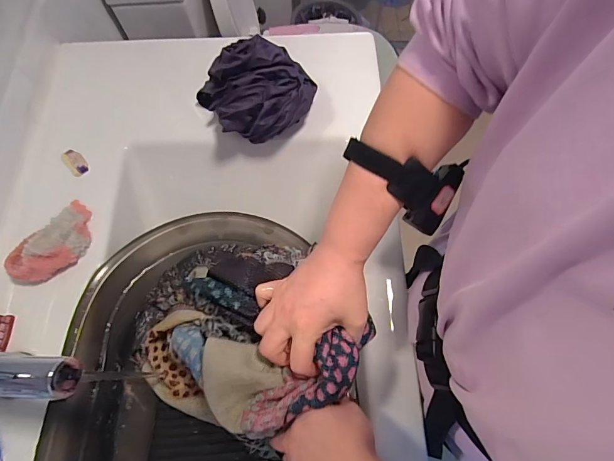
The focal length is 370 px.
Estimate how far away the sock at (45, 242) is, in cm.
45.3
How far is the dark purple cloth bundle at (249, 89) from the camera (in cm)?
50.6
